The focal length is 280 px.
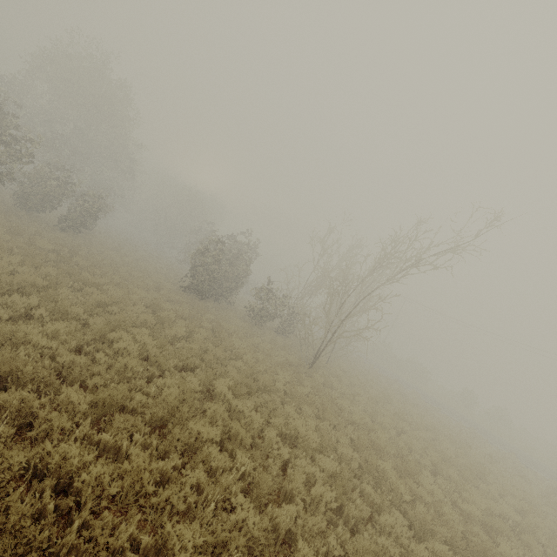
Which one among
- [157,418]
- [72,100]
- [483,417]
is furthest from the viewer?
[483,417]

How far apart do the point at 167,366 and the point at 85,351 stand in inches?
82.6

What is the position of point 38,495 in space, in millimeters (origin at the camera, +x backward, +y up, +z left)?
(-3627, -2828, 3123)

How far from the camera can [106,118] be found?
28516mm

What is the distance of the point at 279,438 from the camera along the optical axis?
280 inches

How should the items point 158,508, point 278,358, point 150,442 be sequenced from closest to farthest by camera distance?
point 158,508, point 150,442, point 278,358

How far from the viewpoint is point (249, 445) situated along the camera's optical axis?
6.63 metres

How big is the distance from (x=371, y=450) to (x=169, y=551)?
746cm

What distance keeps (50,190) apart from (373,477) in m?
26.6

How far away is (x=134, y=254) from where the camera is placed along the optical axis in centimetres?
2831

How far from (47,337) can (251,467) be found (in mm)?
5958

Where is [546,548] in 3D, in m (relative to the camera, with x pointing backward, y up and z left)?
(-8.78, -8.52, -8.47)

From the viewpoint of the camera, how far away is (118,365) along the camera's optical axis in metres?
6.66

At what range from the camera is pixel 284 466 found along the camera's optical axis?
22.4 ft

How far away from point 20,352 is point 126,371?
2.08 m

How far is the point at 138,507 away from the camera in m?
3.98

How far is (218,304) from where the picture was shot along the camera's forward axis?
23234 millimetres

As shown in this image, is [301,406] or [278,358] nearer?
[301,406]

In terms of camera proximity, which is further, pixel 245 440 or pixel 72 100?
pixel 72 100

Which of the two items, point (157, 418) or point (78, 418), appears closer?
point (78, 418)

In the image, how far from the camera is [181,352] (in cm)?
907
